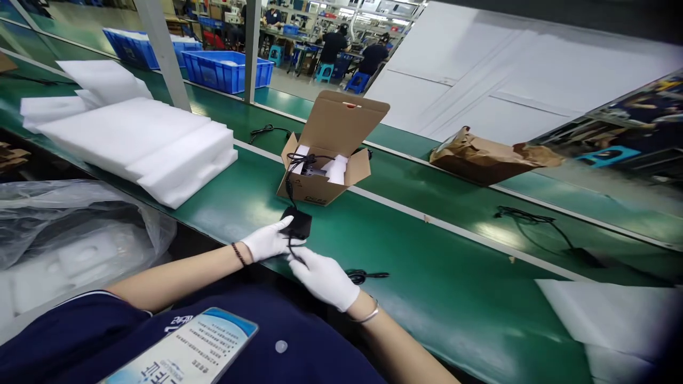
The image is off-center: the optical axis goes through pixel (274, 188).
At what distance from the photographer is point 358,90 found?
3628mm

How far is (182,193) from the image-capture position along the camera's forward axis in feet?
1.333

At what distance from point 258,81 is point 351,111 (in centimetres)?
105.4

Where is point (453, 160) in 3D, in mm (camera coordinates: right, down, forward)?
(805, -170, 747)

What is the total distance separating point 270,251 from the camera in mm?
329

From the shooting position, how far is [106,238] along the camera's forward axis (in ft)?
2.283

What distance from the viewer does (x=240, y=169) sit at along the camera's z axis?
2.061ft

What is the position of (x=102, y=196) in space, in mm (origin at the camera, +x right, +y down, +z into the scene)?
(-525, 29, 501)

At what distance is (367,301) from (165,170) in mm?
463

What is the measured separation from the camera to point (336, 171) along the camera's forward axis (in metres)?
0.423

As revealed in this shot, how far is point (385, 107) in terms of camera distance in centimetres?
33.9

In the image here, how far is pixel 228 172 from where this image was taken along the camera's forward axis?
623 millimetres

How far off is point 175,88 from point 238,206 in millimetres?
580

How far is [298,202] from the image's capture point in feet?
1.652

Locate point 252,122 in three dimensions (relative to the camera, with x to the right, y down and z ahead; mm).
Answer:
(-143, -541, 1014)

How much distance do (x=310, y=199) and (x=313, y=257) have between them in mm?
226
